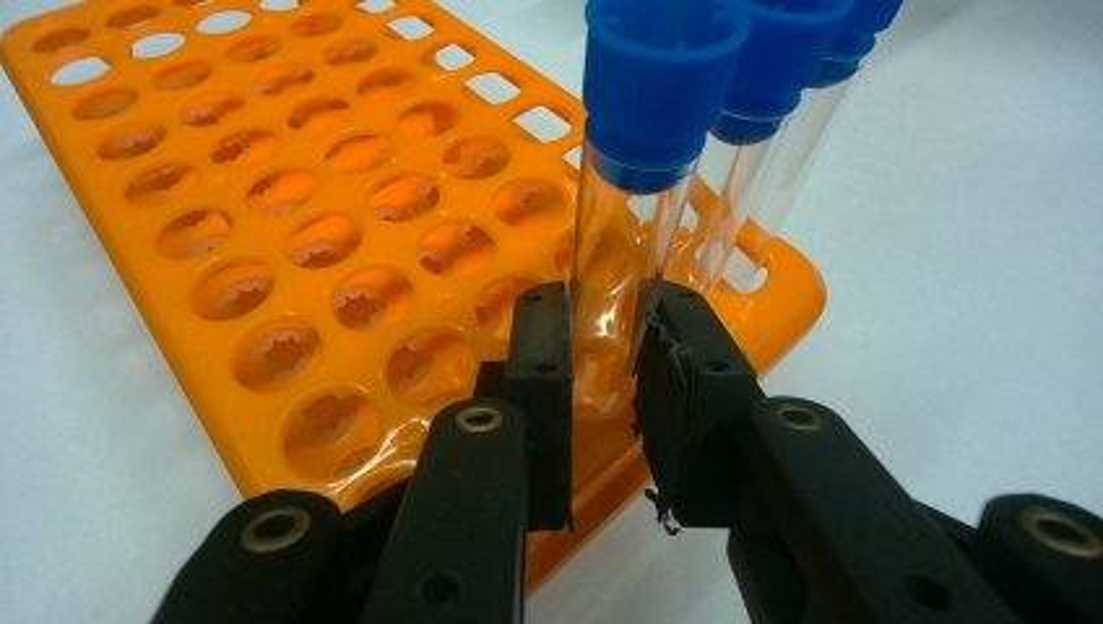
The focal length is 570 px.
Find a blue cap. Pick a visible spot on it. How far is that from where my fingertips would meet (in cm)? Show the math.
Where the fingertips would meet: pixel (599, 350), depth ≈ 11.4 cm
Blue cap: pixel (659, 42), depth ≈ 4.9 cm
Ahead = object depth - fingertip depth = 4.9 - 11.4 = -6.5 cm
Right of the fingertips ≈ 0.0 cm
Down from the fingertips ≈ -3.1 cm
Total distance = √(ahead² + right² + down²) = √((-6.5)² + 0.0² + (-3.1)²) = 7.2 cm
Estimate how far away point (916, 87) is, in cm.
25.6
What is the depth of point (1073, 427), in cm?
16.2
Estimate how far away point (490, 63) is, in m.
0.176
